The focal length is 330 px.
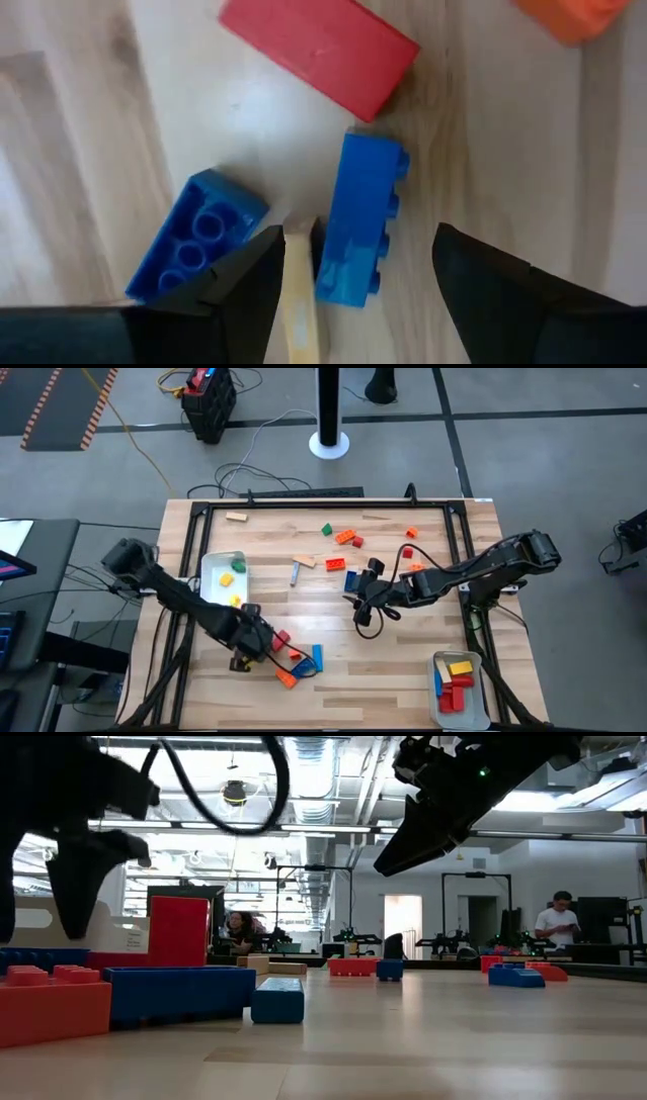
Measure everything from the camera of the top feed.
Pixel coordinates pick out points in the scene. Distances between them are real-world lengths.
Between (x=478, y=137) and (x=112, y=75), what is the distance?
0.524 ft

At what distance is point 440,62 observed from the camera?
0.433 feet

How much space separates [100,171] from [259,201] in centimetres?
7.7

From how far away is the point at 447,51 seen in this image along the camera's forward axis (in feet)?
0.430

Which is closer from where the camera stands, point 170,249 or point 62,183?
point 170,249

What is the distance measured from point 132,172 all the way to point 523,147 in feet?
0.571

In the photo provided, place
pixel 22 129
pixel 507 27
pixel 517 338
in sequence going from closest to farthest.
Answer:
pixel 517 338 → pixel 507 27 → pixel 22 129

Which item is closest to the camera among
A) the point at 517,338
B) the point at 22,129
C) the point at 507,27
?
the point at 517,338

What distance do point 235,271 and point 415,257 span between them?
0.332 ft

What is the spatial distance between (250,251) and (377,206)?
0.049 metres

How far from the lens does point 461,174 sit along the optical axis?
0.465 feet

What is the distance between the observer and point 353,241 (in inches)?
4.62

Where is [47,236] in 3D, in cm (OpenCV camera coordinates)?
(-13.8, 2.5, 16.1)

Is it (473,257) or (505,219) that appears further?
(505,219)

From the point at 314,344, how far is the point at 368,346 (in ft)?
0.132

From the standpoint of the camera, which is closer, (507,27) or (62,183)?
(507,27)

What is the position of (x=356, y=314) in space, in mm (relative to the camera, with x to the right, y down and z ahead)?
(15, 63, 160)

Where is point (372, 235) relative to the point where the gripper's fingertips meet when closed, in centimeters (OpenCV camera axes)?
(0.6, -0.1, 0.7)

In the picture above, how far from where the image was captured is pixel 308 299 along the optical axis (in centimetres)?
13.2

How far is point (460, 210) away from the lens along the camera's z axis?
14.5 cm

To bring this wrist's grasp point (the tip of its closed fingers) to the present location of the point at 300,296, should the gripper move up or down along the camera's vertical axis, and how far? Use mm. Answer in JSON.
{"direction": "down", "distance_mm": 25}

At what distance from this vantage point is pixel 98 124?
146 millimetres

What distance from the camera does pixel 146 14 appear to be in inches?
5.30

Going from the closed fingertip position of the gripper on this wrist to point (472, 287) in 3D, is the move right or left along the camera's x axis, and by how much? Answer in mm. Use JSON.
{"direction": "right", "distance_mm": 26}

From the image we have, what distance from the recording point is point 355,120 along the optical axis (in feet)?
0.457

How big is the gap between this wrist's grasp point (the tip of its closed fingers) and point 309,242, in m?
0.025

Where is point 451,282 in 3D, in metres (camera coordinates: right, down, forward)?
(0.035, 0.027, 0.092)
